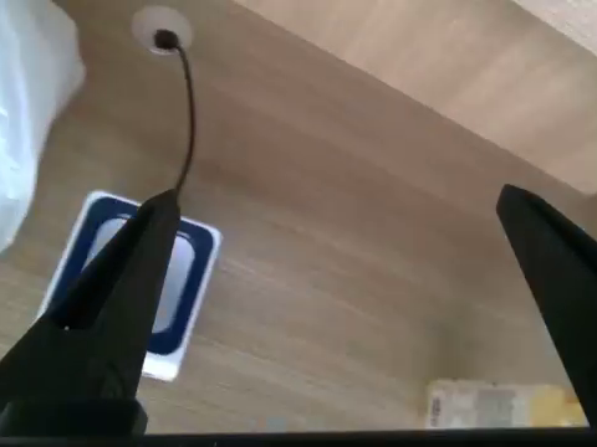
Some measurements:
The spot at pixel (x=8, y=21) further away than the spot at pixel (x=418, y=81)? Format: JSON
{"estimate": false}

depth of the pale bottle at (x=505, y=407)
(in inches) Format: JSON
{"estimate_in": 11}

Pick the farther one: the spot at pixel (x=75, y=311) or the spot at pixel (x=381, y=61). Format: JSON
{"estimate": "spot at pixel (x=381, y=61)"}

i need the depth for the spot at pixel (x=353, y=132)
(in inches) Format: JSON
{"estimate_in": 18}

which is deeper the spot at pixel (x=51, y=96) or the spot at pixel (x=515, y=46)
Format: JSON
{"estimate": "spot at pixel (x=515, y=46)"}

